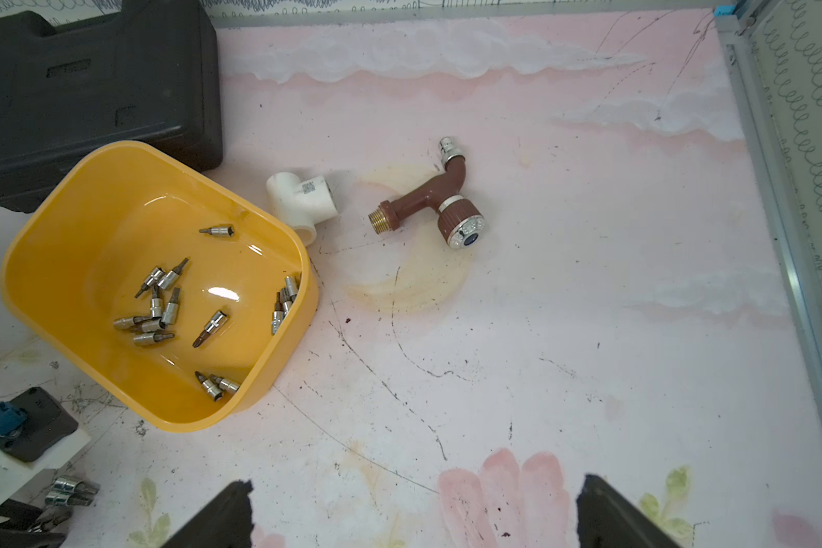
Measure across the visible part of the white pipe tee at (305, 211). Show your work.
Physical span ≈ 6.2 cm
Edges: (290, 172), (316, 237)
Span in pixels = √((316 − 290)² + (237 − 172)²) = 70 px
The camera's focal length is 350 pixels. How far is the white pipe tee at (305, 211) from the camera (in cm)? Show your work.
Depth = focal length × physical span / span in pixels = 350 × 6.2 / 70 = 31.0 cm
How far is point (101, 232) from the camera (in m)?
0.338
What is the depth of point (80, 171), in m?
0.303
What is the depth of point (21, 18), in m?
0.354
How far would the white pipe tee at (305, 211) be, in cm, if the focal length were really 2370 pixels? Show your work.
Depth = focal length × physical span / span in pixels = 2370 × 6.2 / 70 = 209.9 cm
